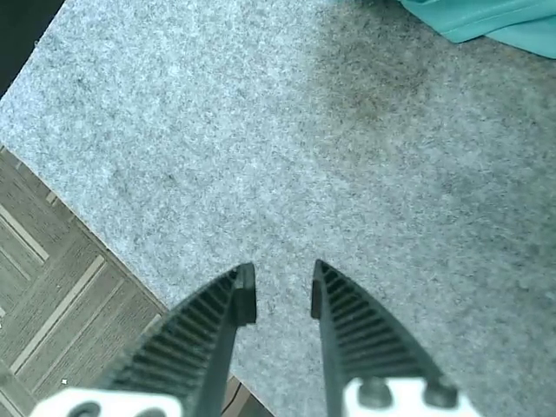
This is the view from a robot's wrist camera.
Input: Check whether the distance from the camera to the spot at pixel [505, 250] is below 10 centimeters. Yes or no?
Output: no
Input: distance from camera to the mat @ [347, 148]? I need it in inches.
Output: Maybe 10.5 inches.
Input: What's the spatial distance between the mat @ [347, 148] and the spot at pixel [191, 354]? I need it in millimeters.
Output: Close to 203 millimeters.
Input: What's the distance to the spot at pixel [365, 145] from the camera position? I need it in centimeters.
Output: Depth: 26.4 centimeters.
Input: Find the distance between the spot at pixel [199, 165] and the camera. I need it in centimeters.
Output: Depth: 29.1 centimeters.
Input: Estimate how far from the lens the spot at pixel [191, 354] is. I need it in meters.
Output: Roughly 0.091 meters.
